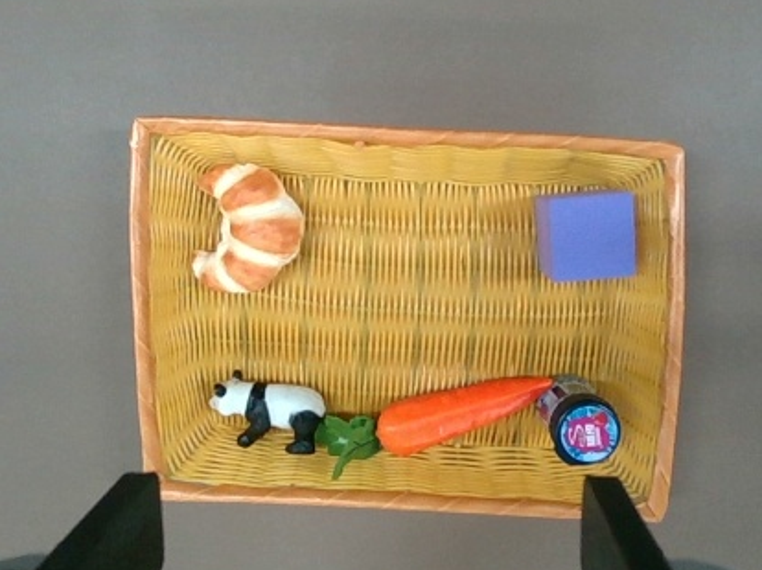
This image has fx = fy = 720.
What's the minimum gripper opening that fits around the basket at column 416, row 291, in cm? The estimated width of the basket at column 416, row 291 is 28 cm.
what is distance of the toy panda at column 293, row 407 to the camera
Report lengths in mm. The estimated depth of the toy panda at column 293, row 407 from the camera is 554 mm.
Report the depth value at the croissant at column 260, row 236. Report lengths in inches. From the lens, the croissant at column 260, row 236 is about 20 in away.
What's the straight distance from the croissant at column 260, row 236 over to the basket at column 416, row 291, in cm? The basket at column 416, row 291 lies at a distance from the croissant at column 260, row 236 of about 13 cm.
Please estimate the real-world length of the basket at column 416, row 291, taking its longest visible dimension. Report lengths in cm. Physically, the basket at column 416, row 291 is about 40 cm in length.
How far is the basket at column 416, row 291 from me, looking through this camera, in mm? The depth of the basket at column 416, row 291 is 575 mm.
